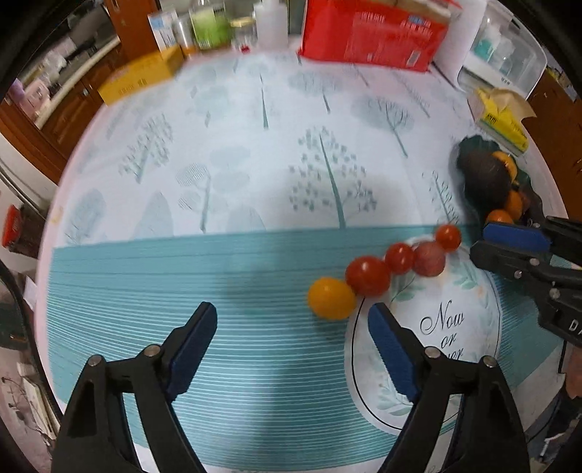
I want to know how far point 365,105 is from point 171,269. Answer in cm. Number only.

30.2

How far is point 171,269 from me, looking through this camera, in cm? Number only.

17.9

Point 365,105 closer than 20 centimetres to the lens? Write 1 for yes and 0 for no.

0

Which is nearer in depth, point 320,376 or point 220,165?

point 320,376

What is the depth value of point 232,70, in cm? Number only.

28.1

